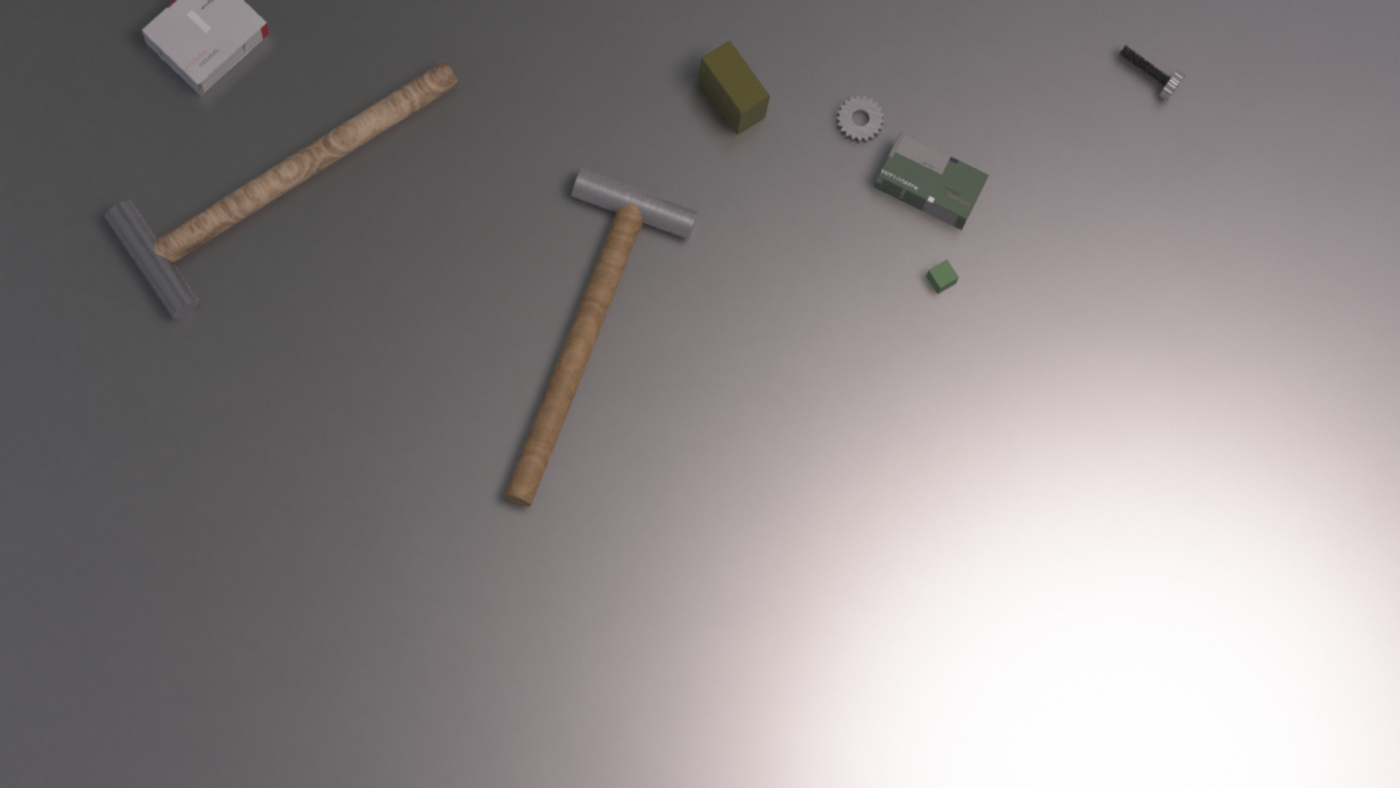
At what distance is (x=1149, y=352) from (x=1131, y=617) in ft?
0.79

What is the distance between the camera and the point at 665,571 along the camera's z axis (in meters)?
2.68

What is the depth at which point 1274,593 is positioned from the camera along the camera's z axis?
106.62 inches

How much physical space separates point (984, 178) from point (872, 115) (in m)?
0.12

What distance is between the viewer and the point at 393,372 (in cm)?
271.6

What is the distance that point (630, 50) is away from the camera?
9.203 feet

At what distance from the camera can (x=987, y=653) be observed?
2.68m

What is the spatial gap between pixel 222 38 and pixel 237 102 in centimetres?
5.8

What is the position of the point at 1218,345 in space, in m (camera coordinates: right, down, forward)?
(0.459, -0.043, 2.764)

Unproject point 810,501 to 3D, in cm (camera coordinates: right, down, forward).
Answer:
(9.6, 9.3, 270.7)

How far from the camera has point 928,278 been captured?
9.059 ft

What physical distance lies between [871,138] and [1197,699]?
0.57 m

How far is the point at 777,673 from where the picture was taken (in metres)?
2.67

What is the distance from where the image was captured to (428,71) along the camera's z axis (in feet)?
9.08

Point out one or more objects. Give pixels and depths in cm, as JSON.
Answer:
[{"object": "hammer", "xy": [262, 190], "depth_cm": 272.6}]
